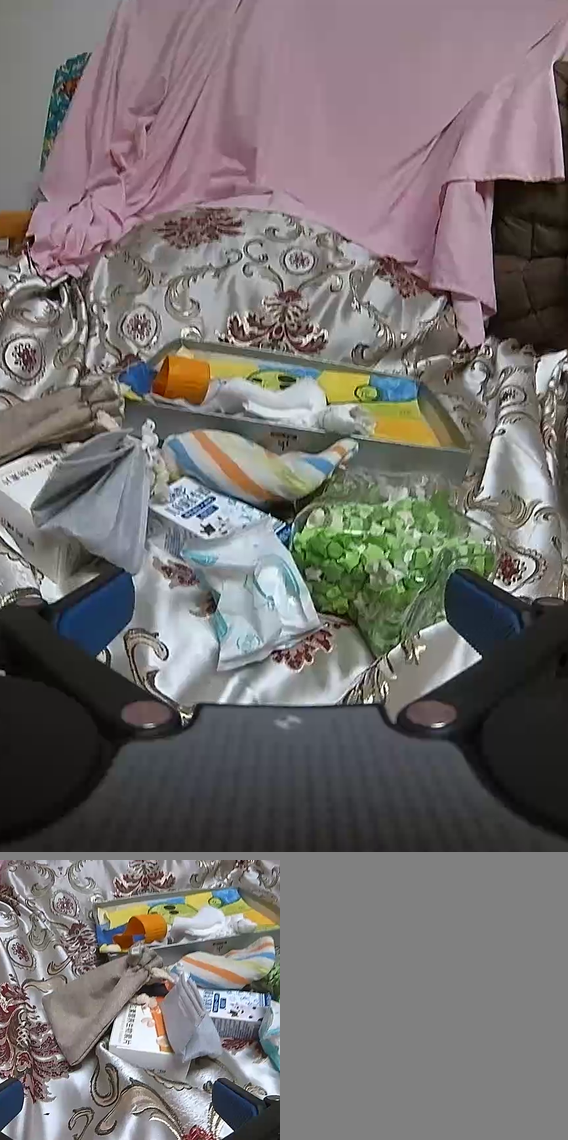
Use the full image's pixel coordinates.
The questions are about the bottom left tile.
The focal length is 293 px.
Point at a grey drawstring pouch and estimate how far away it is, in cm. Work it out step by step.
Location: (93, 998)
Edges: (55, 1036), (146, 948)
Span in pixels = √((146 - 55)² + (1036 - 948)²) = 127 px
True span ≈ 13.4 cm
Depth = focal length × true span / span in pixels = 293 × 13.4 / 127 = 30.9 cm
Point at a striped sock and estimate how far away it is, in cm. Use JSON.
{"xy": [228, 964], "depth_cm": 34.8}
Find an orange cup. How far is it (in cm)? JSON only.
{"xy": [148, 929], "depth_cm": 39.3}
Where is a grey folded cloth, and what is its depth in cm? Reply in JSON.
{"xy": [186, 1014], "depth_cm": 26.4}
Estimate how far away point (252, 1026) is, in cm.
31.4
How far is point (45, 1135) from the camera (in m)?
0.22
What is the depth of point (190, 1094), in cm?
21.9
